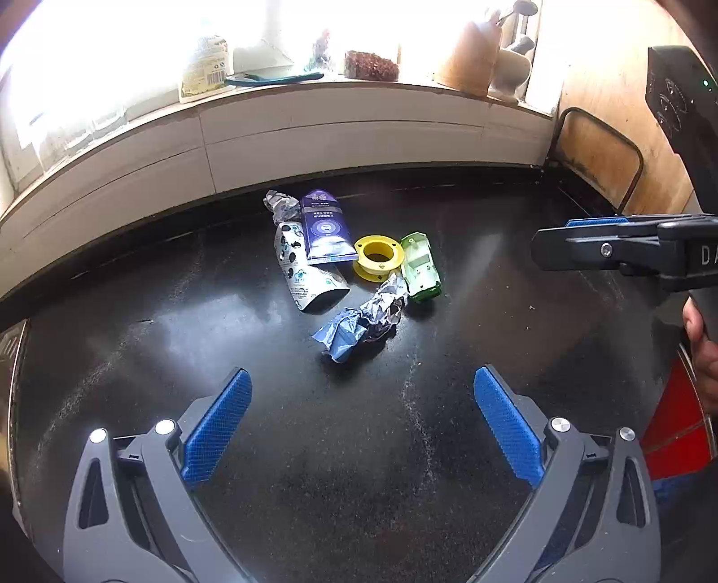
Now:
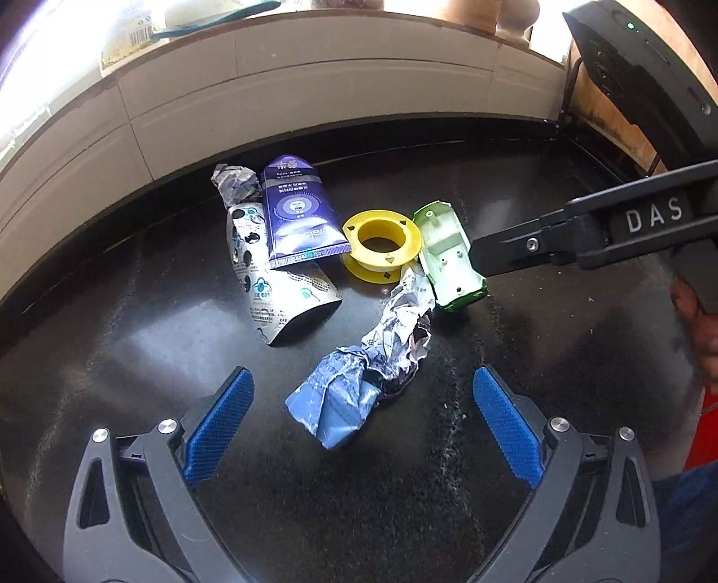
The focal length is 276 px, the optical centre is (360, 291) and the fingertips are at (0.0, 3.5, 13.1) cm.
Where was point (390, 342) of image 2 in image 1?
[376, 310]
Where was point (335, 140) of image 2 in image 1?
[354, 181]
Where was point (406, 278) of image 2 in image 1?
[390, 278]
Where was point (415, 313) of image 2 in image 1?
[392, 297]
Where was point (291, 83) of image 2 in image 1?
[327, 136]
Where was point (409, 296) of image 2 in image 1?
[391, 288]
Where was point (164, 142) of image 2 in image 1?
[230, 167]
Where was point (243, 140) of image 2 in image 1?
[288, 174]
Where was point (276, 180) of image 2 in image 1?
[311, 208]
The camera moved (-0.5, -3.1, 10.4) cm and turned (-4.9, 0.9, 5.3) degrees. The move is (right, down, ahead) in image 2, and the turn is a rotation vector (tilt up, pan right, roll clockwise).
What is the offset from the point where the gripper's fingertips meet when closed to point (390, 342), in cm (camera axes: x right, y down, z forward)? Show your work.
In image 1: (376, 310)
Lens distortion: small
With the camera's turn undone = (376, 310) rotated by (4.9, -0.9, -5.3) degrees = (372, 285)
Parallax in y = 285 - 342 = -57 px
Pixels from centre = 285 - 291 = -6 px
Depth = (focal length * move down - pixels from centre * move ahead) / parallax = (276 * (-3.1) - (-6) * 10.4) / (-57) = (-855.6 - (-62.4)) / (-57) = -793.2 / (-57) = 13.9 cm
Right of the camera = (x - centre x) * depth / focal length = (390 - 360) * 13.9 / 276 = 1.5 cm
Down from the camera = (y - centre y) * depth / focal length = (342 - 291) * 13.9 / 276 = 2.6 cm
Offset = (right, down, depth) - fingertips = (1.5, 2.6, 13.9) - (0.0, 3.5, 13.1) = (1.5, -0.9, 0.8) cm
Between the fingers? maybe
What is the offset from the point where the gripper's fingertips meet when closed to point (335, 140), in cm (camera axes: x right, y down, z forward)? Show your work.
In image 1: (354, 181)
Lens distortion: too large to triangulate
Depth: about 26.3 cm
Right of the camera: about -2.6 cm
Down from the camera: about -16.1 cm
Offset = (right, down, depth) - fingertips = (-2.6, -16.1, 26.3) - (0.0, 3.5, 13.1) = (-2.6, -19.6, 13.2) cm
Between the fingers? no
